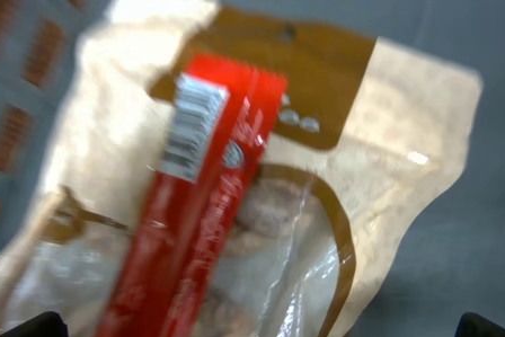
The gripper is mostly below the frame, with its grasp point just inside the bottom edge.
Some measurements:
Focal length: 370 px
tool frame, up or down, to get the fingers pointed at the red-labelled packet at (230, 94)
up
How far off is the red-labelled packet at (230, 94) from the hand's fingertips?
7.3 centimetres
